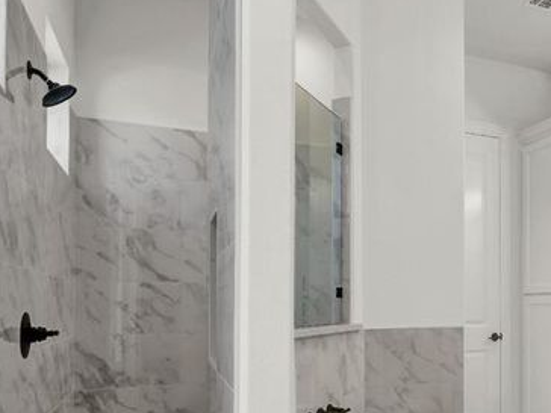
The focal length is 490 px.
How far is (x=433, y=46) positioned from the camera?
9.34ft

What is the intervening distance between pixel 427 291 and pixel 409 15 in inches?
59.5

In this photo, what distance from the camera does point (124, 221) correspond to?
9.69ft

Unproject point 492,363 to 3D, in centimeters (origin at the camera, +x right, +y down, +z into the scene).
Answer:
(161, 116, 332)

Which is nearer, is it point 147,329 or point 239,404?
point 239,404

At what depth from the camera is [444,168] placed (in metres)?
2.72

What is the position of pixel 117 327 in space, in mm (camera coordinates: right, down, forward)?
(-860, 701, 2846)

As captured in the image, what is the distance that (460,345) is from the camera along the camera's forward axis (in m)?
2.56

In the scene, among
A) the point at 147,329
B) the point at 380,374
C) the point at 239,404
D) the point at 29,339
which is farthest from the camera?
the point at 147,329

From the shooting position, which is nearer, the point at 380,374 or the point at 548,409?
the point at 380,374

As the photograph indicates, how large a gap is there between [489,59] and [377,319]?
2.42 metres

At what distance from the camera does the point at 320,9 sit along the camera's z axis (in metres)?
2.19

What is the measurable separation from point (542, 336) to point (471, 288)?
24.1 inches

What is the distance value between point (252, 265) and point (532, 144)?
3354mm

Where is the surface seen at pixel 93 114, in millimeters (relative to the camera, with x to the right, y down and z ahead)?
(-964, -463, 3027)

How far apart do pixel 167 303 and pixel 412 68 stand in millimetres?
1897

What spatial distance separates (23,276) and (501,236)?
10.0ft

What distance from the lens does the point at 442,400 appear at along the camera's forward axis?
96.8 inches

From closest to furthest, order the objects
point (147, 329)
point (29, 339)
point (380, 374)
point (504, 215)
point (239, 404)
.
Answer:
1. point (239, 404)
2. point (29, 339)
3. point (380, 374)
4. point (147, 329)
5. point (504, 215)

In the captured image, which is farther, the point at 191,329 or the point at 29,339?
the point at 191,329

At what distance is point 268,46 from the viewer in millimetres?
916

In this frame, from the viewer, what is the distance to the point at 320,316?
201 cm

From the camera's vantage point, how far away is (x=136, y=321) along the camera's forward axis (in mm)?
2875
